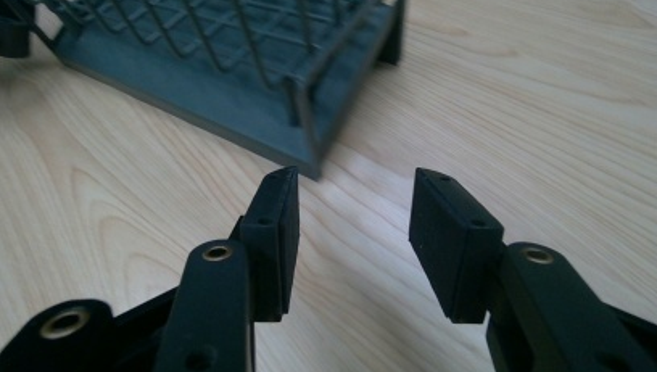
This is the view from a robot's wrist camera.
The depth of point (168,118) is 8.2 inches.
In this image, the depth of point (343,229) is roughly 6.1 inches.
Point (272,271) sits 2.9 inches from the camera.
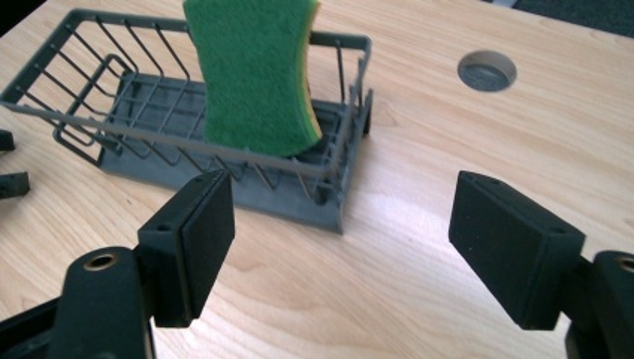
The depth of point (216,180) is 3.7 inches.
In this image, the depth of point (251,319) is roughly 9.0 inches.
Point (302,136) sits 7.7 inches from the camera.
